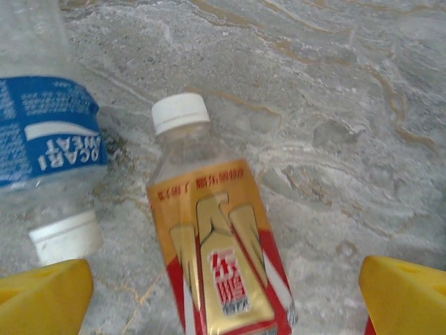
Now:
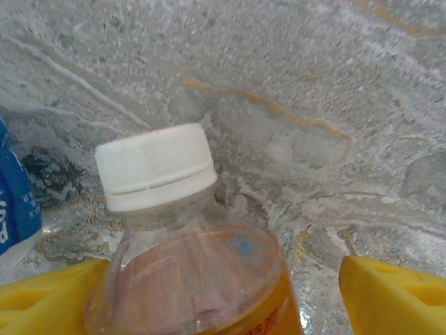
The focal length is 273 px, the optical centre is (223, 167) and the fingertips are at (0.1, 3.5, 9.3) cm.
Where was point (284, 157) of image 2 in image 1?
[246, 127]
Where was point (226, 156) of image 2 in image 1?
[213, 128]
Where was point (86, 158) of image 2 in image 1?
[130, 133]
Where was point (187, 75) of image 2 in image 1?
[190, 85]
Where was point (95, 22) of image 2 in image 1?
[139, 59]
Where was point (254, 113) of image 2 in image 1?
[227, 104]
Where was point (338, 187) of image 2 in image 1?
[278, 143]
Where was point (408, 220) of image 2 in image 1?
[320, 161]
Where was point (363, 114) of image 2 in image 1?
[286, 102]
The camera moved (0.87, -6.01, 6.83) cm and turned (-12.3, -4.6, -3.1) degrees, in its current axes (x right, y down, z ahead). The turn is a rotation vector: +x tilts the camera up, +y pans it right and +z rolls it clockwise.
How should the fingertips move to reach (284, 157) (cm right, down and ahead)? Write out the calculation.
In image 1: (246, 127)
Lens distortion: small
Corrected for the turn = (246, 127) rotated by (12.3, 4.6, 3.1) degrees = (274, 65)
Disparity in y = 65 - 157 = -92 px
Pixels from centre = 65 - 167 = -102 px
Depth = (focal length * move down - pixels from centre * move ahead) / disparity = (273 * (-6.01) - (-102) * 6.83) / (-92) = (-1640.73 - (-696.66)) / (-92) = -944.07 / (-92) = 10.3 cm
Right of the camera = (x - centre x) * depth / focal length = (284 - 223) * 10.3 / 273 = 2.3 cm
Down from the camera = (y - centre y) * depth / focal length = (157 - 167) * 10.3 / 273 = -0.4 cm
From the fingertips = (right, down, depth) - fingertips = (2.3, -0.4, 10.3) - (0.1, 3.5, 9.3) = (2.2, -3.9, 1.0) cm
Between the fingers? no
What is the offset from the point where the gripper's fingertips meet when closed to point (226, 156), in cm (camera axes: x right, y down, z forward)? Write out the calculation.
In image 1: (213, 128)
Lens distortion: small
Corrected for the turn = (213, 128) rotated by (12.3, 4.6, 3.1) degrees = (239, 65)
Disparity in y = 65 - 156 = -91 px
Pixels from centre = 65 - 167 = -102 px
Depth = (focal length * move down - pixels from centre * move ahead) / disparity = (273 * (-6.01) - (-102) * 6.83) / (-91) = (-1640.73 - (-696.66)) / (-91) = -944.07 / (-91) = 10.4 cm
Right of the camera = (x - centre x) * depth / focal length = (226 - 223) * 10.4 / 273 = 0.1 cm
Down from the camera = (y - centre y) * depth / focal length = (156 - 167) * 10.4 / 273 = -0.4 cm
From the fingertips = (right, down, depth) - fingertips = (0.1, -0.4, 10.4) - (0.1, 3.5, 9.3) = (0.0, -3.9, 1.1) cm
Between the fingers? no
